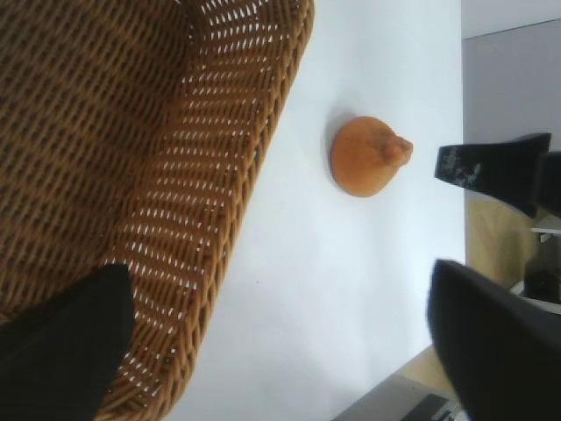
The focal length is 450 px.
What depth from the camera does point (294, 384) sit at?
1.450 ft

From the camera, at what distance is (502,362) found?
0.082 metres

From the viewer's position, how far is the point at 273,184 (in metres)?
0.411

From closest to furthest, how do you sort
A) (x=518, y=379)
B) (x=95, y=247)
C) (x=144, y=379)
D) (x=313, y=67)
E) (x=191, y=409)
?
(x=518, y=379) < (x=144, y=379) < (x=95, y=247) < (x=191, y=409) < (x=313, y=67)

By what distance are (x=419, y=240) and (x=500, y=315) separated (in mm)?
545

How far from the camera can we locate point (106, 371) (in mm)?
101

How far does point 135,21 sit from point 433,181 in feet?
1.542

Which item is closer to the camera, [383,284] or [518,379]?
[518,379]

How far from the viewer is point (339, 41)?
1.555 feet

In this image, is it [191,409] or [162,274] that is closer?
[162,274]

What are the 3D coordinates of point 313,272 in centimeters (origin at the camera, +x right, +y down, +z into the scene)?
(2.8, 7.4, 45.7)

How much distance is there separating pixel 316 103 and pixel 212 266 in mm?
258

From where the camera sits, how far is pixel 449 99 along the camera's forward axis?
666mm

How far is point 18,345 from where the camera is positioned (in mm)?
78

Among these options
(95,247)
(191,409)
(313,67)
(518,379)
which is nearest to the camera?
(518,379)

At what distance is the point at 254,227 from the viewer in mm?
396

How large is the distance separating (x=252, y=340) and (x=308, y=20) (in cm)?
26.7

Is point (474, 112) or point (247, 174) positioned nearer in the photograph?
point (247, 174)

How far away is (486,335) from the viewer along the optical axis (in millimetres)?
88

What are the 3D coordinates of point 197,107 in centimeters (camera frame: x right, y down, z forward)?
(-5.9, -6.1, 30.1)

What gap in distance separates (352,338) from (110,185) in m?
0.336

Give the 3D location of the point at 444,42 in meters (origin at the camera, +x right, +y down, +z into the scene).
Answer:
(0.227, -0.223, 0.651)
